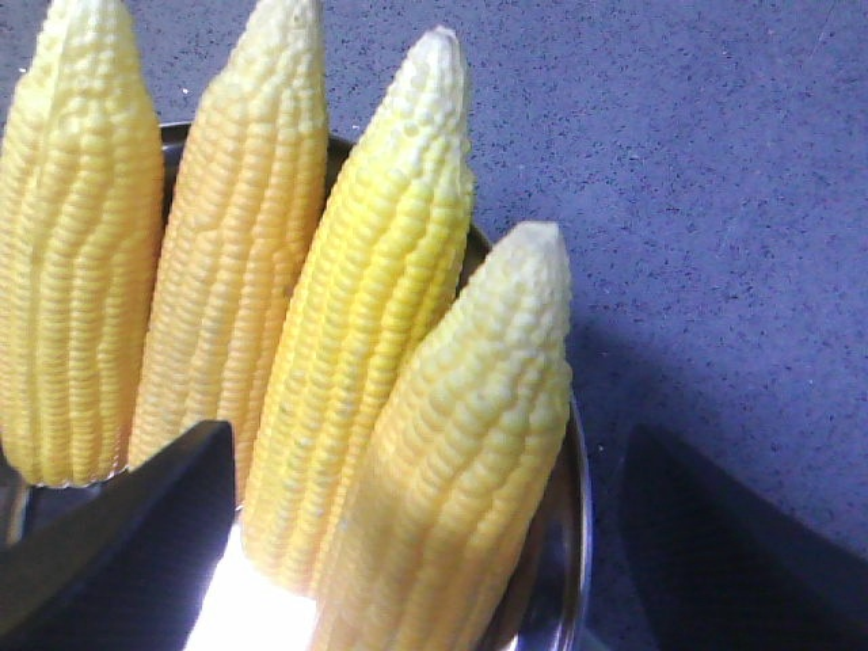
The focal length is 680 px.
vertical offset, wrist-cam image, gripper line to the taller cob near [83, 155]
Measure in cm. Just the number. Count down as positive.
-4.3
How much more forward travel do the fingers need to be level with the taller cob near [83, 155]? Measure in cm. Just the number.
8.6
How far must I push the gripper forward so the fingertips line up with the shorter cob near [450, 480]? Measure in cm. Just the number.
3.2
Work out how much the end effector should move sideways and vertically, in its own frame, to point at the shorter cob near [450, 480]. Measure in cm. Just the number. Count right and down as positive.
[0.4, 2.4]
